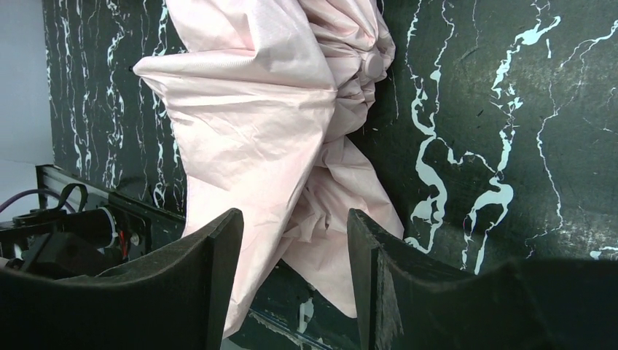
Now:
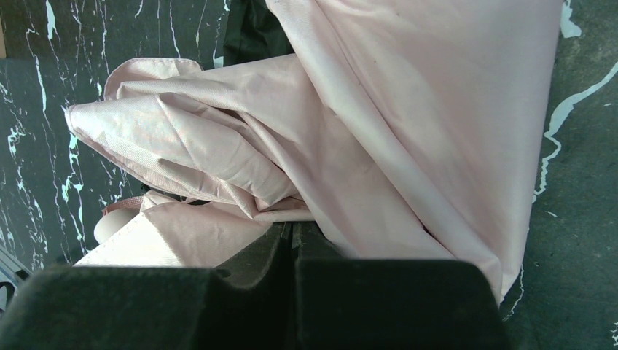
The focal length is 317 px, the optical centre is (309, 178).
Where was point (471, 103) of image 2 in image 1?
out of view
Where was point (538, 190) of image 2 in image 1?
out of view
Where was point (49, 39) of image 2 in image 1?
out of view
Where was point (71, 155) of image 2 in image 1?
[160, 27]
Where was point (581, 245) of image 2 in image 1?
out of view
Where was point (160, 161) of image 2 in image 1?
out of view
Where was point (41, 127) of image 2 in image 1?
[139, 18]
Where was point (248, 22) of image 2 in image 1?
out of view
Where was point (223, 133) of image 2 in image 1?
out of view
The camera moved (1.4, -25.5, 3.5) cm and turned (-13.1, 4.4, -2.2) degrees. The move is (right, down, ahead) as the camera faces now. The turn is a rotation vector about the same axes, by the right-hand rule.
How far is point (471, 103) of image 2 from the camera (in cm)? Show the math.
Same point in image 1: out of view, so can't triangulate
Estimated depth ~ 11.0 cm
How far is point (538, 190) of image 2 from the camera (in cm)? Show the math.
Same point in image 1: out of view, so can't triangulate
Estimated depth ~ 11.2 cm
